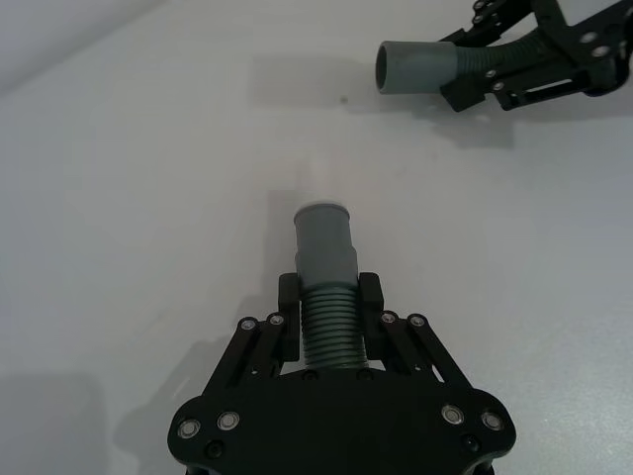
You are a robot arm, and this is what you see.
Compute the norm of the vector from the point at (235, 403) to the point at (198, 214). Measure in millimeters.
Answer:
Roughly 134 mm
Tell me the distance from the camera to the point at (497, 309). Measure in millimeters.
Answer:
Roughly 187 mm
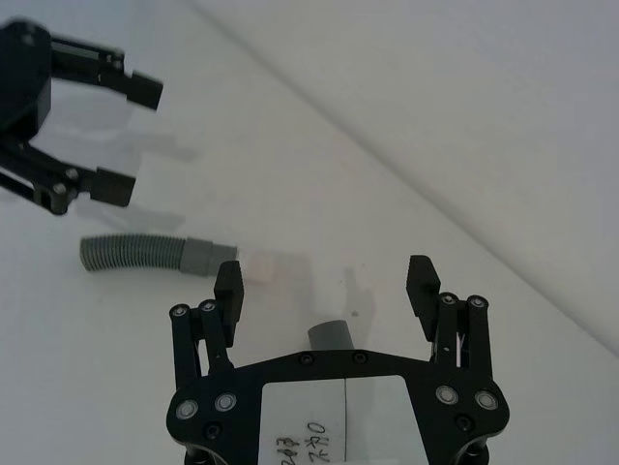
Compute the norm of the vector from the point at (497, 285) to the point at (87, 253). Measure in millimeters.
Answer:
Roughly 372 mm
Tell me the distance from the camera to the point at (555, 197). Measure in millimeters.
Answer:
Roughly 350 mm
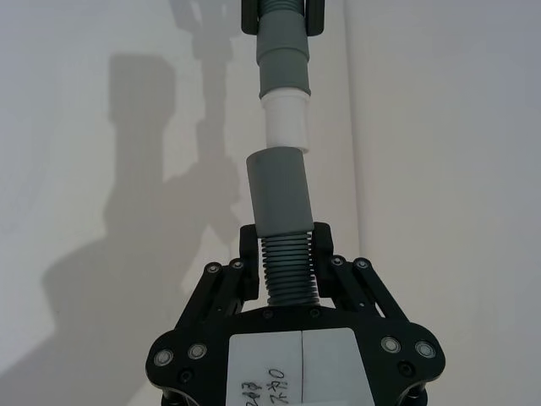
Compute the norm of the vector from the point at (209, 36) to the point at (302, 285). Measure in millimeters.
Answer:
Roughly 231 mm
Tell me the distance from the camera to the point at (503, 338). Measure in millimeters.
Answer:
Roughly 397 mm
